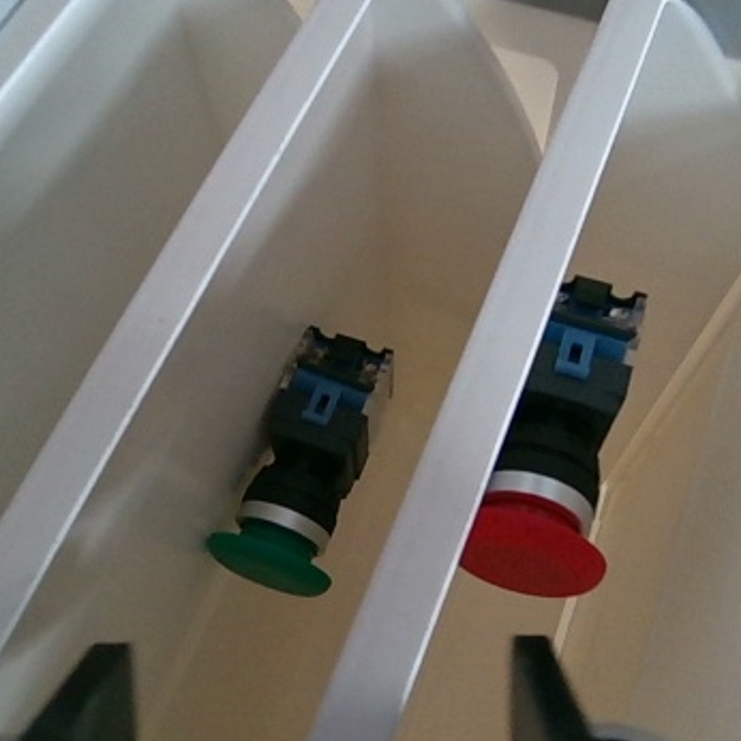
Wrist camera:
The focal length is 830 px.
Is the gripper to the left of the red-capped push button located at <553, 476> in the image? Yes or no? Yes.
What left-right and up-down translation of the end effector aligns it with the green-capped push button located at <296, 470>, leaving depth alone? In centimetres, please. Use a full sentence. The horizontal and vertical correction to target the green-capped push button located at <296, 470> is 1.3 centimetres left and 2.3 centimetres up.
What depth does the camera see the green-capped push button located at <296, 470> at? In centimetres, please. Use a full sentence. Looking through the camera, the green-capped push button located at <296, 470> is about 24.3 centimetres away.
